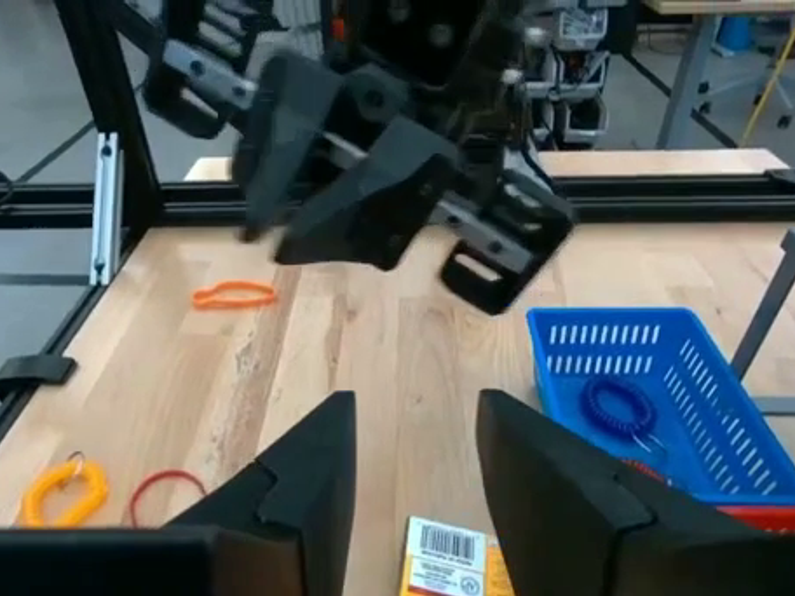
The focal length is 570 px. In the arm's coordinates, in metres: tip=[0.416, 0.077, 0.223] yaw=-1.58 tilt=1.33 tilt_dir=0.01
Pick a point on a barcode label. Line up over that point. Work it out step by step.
Barcode label: pixel (445, 548)
Spot straight below the gripper: below the image
Gap right in the image ≈ 0.020 m
Gap up in the image ≈ 0.099 m
Image right, in the arm's axes = (cos(yaw), sin(yaw)) = (cos(-1.58), sin(-1.58)) = (-0.009, -1.000)
Image up, in the arm's axes = (-sin(yaw), cos(yaw)) = (1.000, -0.009)
Move = gap right × image right + gap up × image up = 0.020 × (-0.009, -1.000) + 0.099 × (1.000, -0.009) = (0.099, -0.021) m
Target = tip + move = (0.416, 0.077) + (0.099, -0.021) = (0.515, 0.056) m
Distance to move = √(0.099² + (-0.021)²) = 0.101 m
Lined up before the move (within 0.02 m)? 0.101 ≥ 0.02, so no
